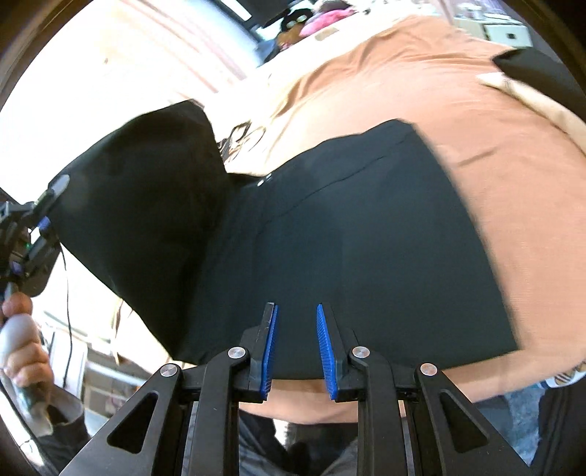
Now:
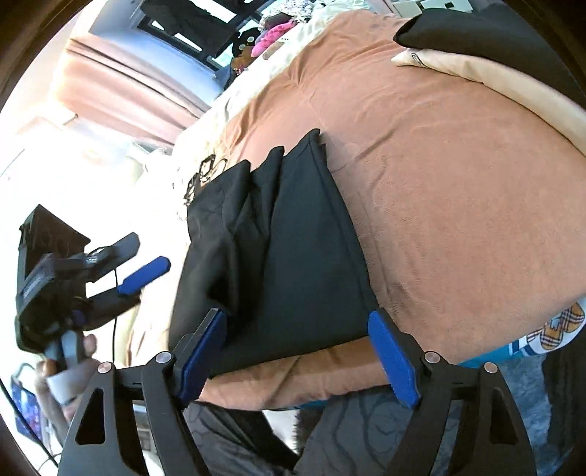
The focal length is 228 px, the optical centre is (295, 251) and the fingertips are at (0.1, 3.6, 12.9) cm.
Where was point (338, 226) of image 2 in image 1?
[458, 228]
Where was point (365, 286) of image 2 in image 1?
[491, 301]
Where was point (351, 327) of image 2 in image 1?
[468, 350]
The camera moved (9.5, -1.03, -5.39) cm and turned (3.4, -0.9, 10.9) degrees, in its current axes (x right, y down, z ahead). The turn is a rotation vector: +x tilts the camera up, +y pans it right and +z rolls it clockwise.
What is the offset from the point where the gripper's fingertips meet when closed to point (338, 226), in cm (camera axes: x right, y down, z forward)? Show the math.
In image 1: (458, 228)
Lens distortion: too large to triangulate
Estimated depth ≈ 19.6 cm
Right of the camera ≈ 3.8 cm
Down from the camera ≈ -2.3 cm
From the fingertips = (right, down, depth) - fingertips = (3.8, -2.3, 19.6) - (0.1, 3.6, 12.9) = (3.7, -5.9, 6.7) cm
Is that point where the fingertips would close? no
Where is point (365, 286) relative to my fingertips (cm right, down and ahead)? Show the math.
In image 1: (491, 301)
Lens distortion: too large to triangulate
Estimated depth ≈ 15.9 cm
Right of the camera ≈ 5.1 cm
Down from the camera ≈ 2.6 cm
From the fingertips = (right, down, depth) - fingertips = (5.1, 2.6, 15.9) - (0.1, 3.6, 12.9) = (5.0, -1.0, 3.0) cm
Is that point where the fingertips would close? no
